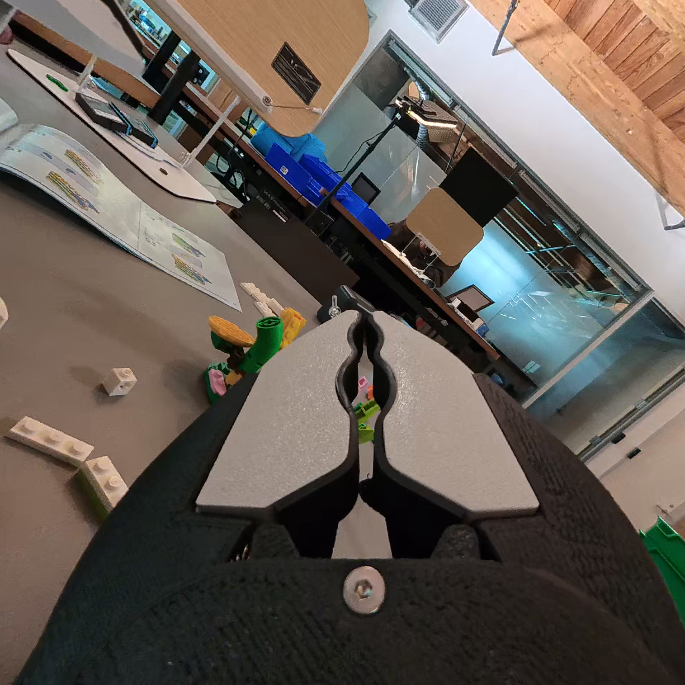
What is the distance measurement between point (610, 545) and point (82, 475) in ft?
0.524

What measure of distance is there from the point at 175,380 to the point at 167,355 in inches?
0.85

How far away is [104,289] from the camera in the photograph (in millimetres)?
231

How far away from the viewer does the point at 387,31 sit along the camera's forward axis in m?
3.482

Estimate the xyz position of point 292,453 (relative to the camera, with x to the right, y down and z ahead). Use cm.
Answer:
(-1.0, 2.2, 7.5)

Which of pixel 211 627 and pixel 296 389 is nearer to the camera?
pixel 211 627

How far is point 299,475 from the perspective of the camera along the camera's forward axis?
2.77 inches

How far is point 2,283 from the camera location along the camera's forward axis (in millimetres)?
180

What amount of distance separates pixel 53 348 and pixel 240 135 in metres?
1.964

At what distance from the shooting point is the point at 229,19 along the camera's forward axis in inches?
18.48

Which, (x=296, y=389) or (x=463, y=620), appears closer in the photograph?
(x=463, y=620)

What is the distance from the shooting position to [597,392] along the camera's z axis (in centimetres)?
446.2

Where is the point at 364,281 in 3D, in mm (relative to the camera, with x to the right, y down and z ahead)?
(129, -342, 2025)

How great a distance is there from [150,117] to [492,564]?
93.8cm

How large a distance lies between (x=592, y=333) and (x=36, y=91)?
4565 millimetres

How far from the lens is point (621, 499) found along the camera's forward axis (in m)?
4.012

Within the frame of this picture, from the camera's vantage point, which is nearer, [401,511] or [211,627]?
[211,627]

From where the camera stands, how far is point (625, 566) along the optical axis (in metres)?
0.054

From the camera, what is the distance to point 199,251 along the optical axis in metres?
0.389

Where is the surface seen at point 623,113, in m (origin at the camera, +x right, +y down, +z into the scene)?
(2.643, -2.149, 3.202)

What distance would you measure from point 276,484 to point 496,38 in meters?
4.629
